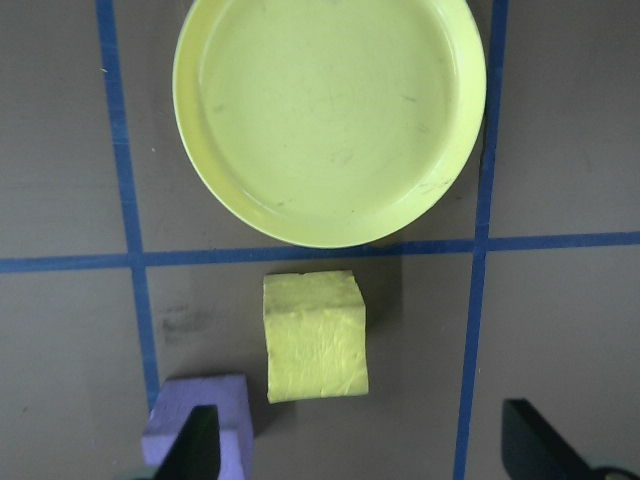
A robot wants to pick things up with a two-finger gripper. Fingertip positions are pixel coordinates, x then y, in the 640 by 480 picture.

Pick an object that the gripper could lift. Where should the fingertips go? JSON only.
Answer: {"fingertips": [[251, 336], [375, 325]]}

